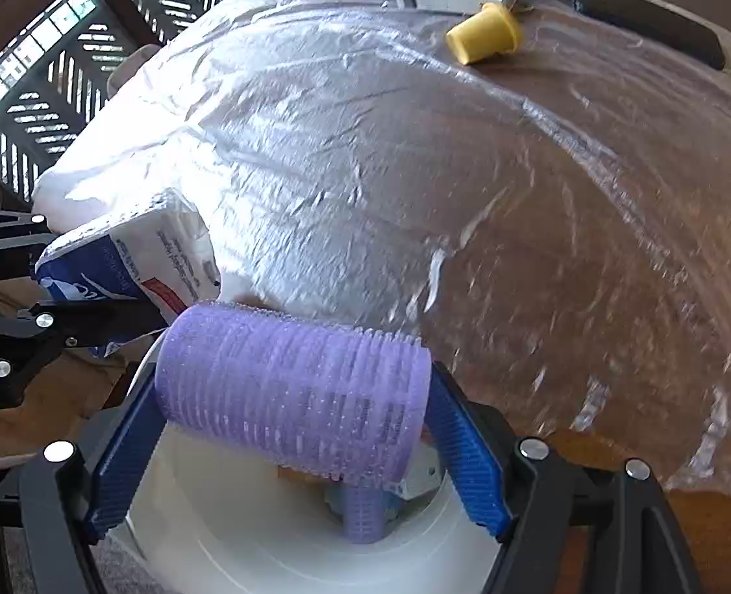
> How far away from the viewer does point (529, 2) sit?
0.242 metres
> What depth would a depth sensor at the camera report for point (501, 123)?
0.195 metres
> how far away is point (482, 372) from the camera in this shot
0.148 metres
